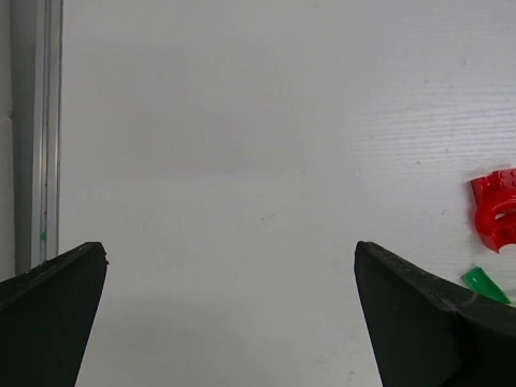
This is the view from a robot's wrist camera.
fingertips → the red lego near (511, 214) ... 0.27 metres
